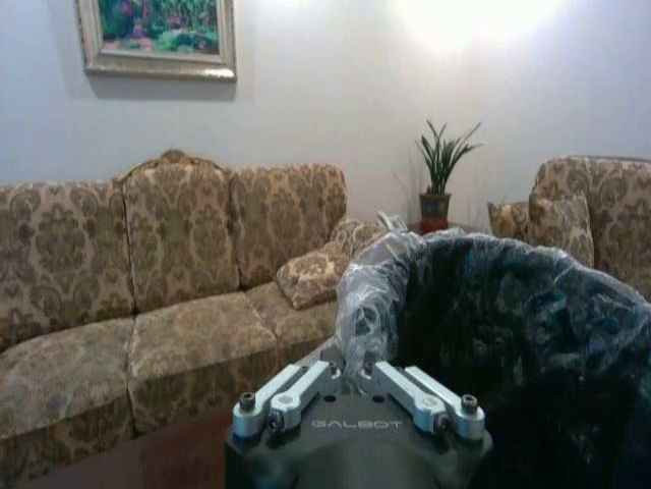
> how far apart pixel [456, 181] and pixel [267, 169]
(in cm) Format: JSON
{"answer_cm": 199}
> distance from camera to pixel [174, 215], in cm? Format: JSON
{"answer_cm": 177}
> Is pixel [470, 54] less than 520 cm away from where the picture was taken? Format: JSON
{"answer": true}
